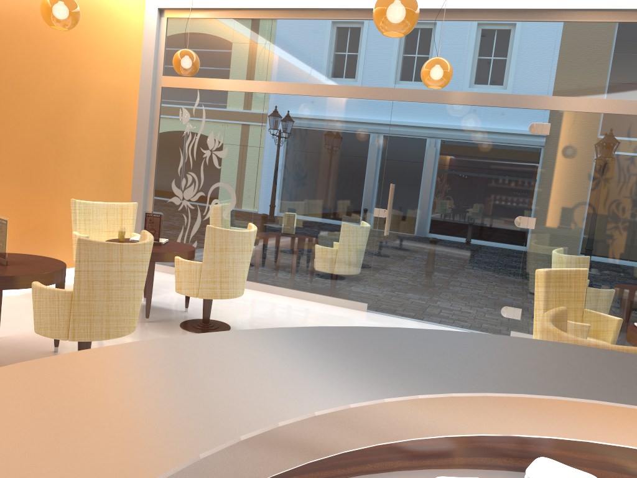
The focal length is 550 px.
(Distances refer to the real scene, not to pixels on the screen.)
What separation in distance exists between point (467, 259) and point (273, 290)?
2.44 meters

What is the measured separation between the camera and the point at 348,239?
6646 mm

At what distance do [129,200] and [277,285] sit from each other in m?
2.43

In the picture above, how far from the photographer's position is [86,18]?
6424mm

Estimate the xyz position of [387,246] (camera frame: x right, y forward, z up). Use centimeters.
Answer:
(82, 649, -9)

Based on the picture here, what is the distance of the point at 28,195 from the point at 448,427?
5990 millimetres

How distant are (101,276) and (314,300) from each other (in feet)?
12.2

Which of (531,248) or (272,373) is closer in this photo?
(272,373)

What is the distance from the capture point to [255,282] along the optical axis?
7112mm

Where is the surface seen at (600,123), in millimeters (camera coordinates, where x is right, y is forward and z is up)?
(2882, 5635, 1179)

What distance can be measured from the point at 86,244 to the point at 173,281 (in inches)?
153

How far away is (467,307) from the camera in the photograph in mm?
6216

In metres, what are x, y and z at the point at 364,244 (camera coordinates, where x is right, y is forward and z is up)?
(0.55, 6.58, -0.07)

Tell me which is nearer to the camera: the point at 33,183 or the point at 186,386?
the point at 186,386

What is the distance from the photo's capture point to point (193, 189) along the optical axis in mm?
7354

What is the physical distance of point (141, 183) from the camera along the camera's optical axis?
7531 millimetres

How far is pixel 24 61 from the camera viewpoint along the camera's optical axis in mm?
5742

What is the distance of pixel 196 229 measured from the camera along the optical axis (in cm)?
738

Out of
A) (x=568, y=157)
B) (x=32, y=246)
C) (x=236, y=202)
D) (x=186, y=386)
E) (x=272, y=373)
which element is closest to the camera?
(x=186, y=386)

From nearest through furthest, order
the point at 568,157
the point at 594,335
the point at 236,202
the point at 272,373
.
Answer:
1. the point at 272,373
2. the point at 594,335
3. the point at 568,157
4. the point at 236,202

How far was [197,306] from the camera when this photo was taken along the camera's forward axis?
19.7 ft

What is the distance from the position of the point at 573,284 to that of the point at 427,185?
2.07 meters
